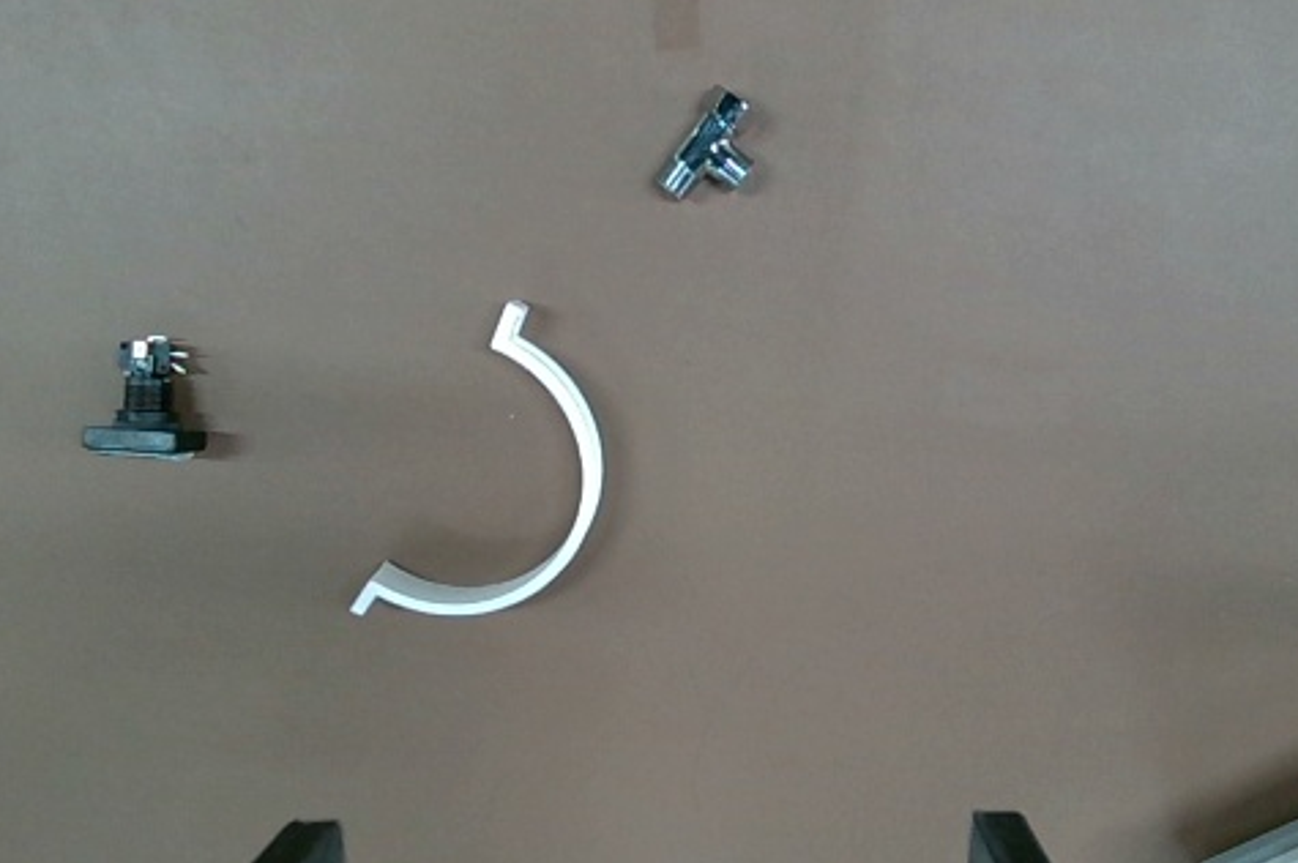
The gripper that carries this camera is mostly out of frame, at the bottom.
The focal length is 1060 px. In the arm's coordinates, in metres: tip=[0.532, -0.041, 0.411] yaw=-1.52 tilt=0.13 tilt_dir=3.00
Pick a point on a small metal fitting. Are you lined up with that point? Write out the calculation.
Small metal fitting: pixel (714, 151)
Spot straight below the gripper: (729, 391)
Error right in the image ~ -0.005 m
Error up in the image ~ 0.125 m
Image right, in the arm's axes = (cos(yaw), sin(yaw)) = (cos(-1.52), sin(-1.52)) = (0.051, -0.999)
Image up, in the arm's axes = (-sin(yaw), cos(yaw)) = (0.999, 0.051)
Move = error right * image right + error up * image up = -0.005 * (0.051, -0.999) + 0.125 * (0.999, 0.051) = (0.125, 0.011) m
New position = tip + move = (0.532, -0.041) + (0.125, 0.011) = (0.657, -0.030) m
Distance to move = sqrt(0.125**2 + 0.011**2) = 0.125 m
Lined up (within 0.02 m)? 0.125 >= 0.02, so no
